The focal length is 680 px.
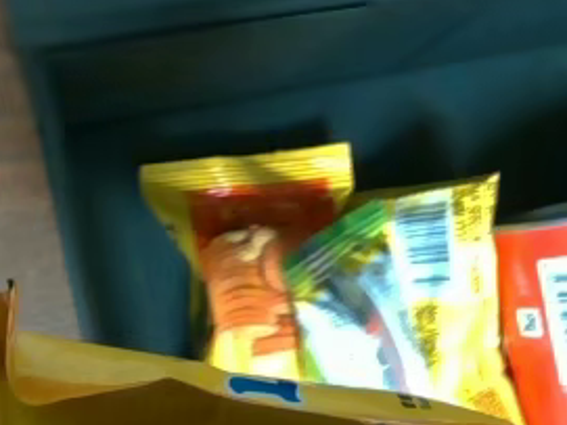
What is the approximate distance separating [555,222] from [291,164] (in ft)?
0.247

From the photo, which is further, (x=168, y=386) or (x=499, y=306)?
(x=499, y=306)

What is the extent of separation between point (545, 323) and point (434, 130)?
3.10 inches

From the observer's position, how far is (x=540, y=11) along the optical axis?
7.97 inches

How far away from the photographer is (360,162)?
0.239 meters

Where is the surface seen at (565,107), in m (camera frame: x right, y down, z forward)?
(0.102, -0.038, 0.262)

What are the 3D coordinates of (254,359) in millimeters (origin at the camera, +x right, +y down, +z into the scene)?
(-8, 39, 181)

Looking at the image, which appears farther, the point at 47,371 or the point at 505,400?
the point at 505,400

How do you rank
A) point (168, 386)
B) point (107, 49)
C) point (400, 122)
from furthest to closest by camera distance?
1. point (400, 122)
2. point (107, 49)
3. point (168, 386)

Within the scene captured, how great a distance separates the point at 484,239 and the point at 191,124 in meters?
0.097

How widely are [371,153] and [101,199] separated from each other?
0.093m

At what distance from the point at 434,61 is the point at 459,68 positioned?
0.017m

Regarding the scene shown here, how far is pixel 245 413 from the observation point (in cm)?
6.7

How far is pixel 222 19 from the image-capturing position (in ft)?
0.475

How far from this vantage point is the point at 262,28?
0.154m

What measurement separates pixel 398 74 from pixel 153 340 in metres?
0.124

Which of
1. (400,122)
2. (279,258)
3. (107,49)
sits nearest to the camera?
(107,49)

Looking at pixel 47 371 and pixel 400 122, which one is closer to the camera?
pixel 47 371

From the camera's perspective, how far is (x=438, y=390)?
0.199m

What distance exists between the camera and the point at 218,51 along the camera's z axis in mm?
163

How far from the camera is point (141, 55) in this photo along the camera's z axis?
0.152m

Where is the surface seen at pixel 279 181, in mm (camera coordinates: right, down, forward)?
(-2, -9, 206)

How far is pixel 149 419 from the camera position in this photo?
0.066 meters
